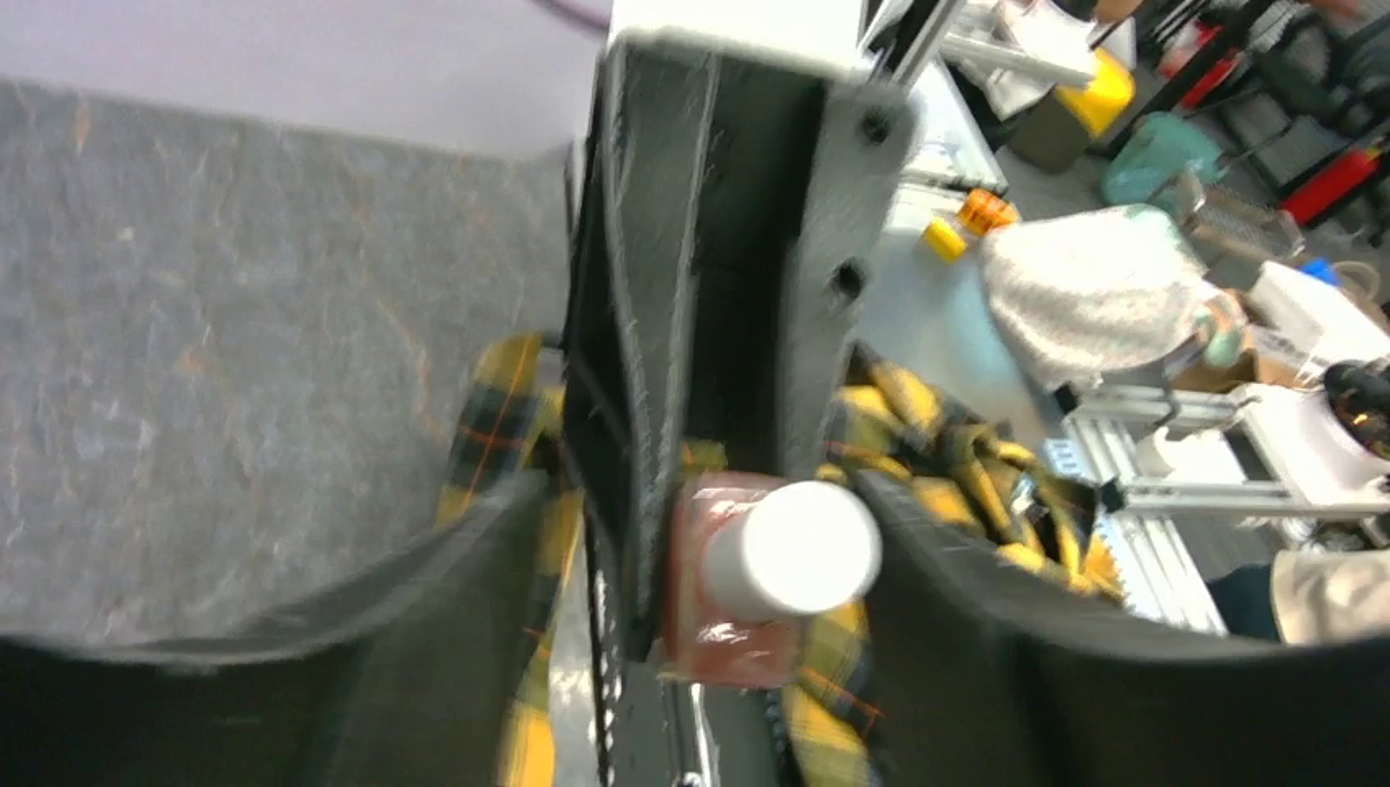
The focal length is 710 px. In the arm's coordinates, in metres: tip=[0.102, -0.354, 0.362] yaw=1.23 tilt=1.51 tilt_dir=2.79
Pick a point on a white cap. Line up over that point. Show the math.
White cap: at (794, 556)
Going straight down, the gripper lands at: (543, 748)
Offset right in the picture ≈ -0.003 m
Offset up in the picture ≈ -0.039 m (as if seen from straight overhead; perspective puts the point's pixel above the landing spot)
Picture right, in the arm's axes = (cos(yaw), sin(yaw)) = (cos(1.23), sin(1.23)) = (0.334, 0.942)
Picture up, in the arm's axes = (-sin(yaw), cos(yaw)) = (-0.942, 0.334)
Move = offset right × picture right + offset up × picture up = -0.003 × (0.334, 0.942) + (-0.039) × (-0.942, 0.334) = (0.036, -0.016) m
Target = tip + move = (0.102, -0.354) + (0.036, -0.016) = (0.138, -0.370) m
Length of the move = √(0.036² + (-0.016)²) = 0.039 m
Lined up before the move (within 0.02 m)? 0.039 ≥ 0.02, so no
